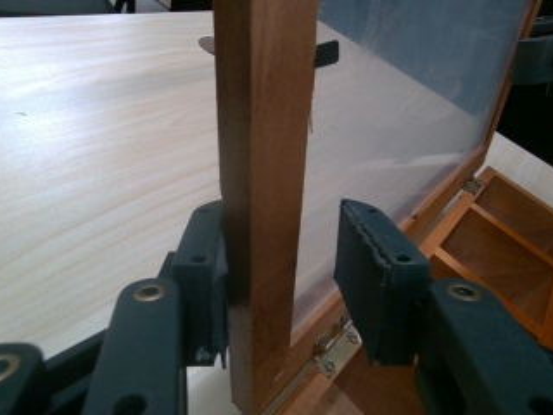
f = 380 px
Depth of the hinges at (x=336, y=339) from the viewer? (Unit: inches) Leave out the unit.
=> 5.2
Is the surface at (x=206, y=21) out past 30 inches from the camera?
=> no
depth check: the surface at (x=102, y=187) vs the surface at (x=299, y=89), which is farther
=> surface at (x=102, y=187)
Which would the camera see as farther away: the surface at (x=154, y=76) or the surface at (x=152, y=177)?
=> surface at (x=154, y=76)
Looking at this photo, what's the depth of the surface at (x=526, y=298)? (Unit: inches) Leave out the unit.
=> 8.1
